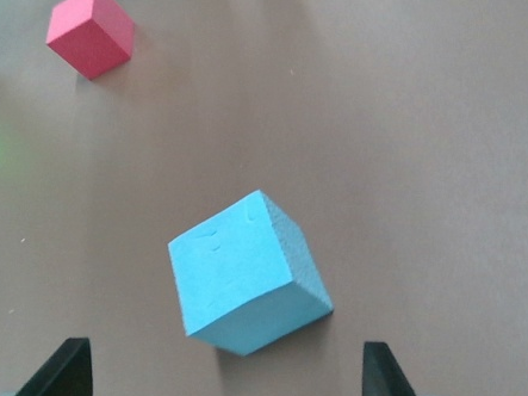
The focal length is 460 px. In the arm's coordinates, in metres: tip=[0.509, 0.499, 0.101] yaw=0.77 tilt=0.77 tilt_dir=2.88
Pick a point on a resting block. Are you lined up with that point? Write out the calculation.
Resting block: pixel (249, 283)
Going straight down, the gripper lands at: (330, 381)
Error right in the image: about -0.018 m
Error up in the image: about 0.041 m
Image right, in the arm's axes = (cos(yaw), sin(yaw)) = (cos(0.77), sin(0.77)) = (0.718, 0.696)
Image up, in the arm's axes = (-sin(yaw), cos(yaw)) = (-0.696, 0.718)
Move = error right * image right + error up * image up = -0.018 * (0.718, 0.696) + 0.041 * (-0.696, 0.718) = (-0.041, 0.017) m
New position = tip + move = (0.509, 0.499) + (-0.041, 0.017) = (0.468, 0.516) m
Length of the move = sqrt((-0.041)^2 + 0.017^2) = 0.044 m
Lined up (within 0.02 m)? 0.044 >= 0.02, so no
